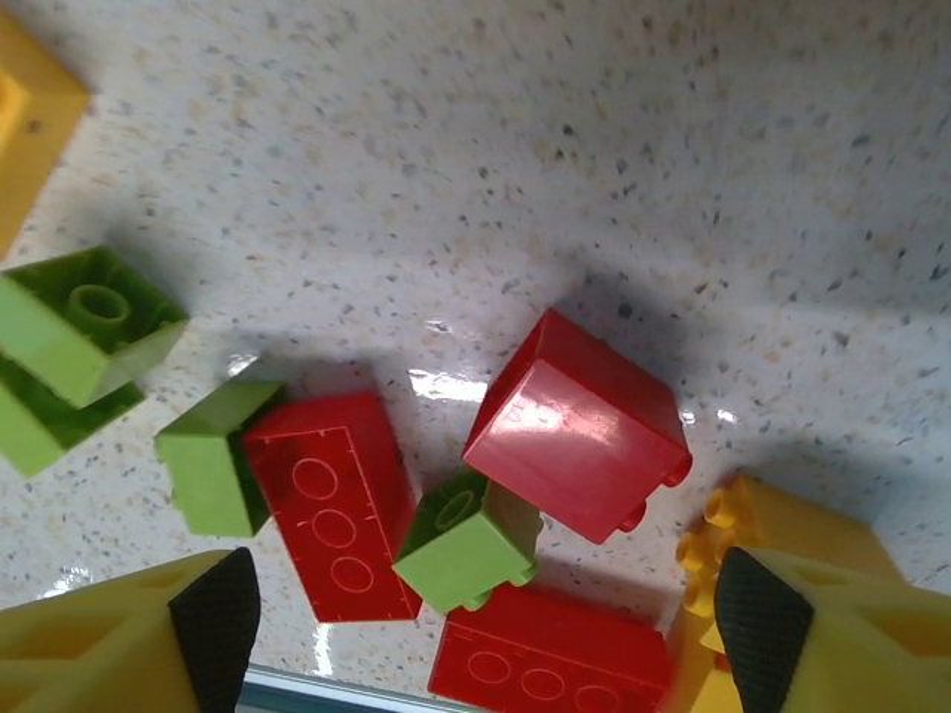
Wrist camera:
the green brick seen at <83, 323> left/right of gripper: Left
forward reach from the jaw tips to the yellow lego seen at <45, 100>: 7.9cm
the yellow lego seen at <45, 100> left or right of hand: Left
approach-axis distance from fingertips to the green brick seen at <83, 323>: 6.2cm
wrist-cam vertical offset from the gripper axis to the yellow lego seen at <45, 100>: 6.8cm up
